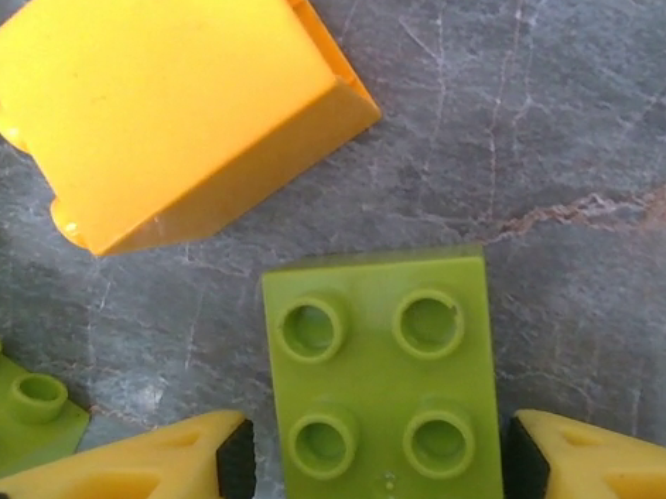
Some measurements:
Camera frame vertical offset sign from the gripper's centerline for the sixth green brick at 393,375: Up
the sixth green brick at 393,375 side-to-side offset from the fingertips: 0.2 centimeters to the right
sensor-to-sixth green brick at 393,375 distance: 7.5 centimeters
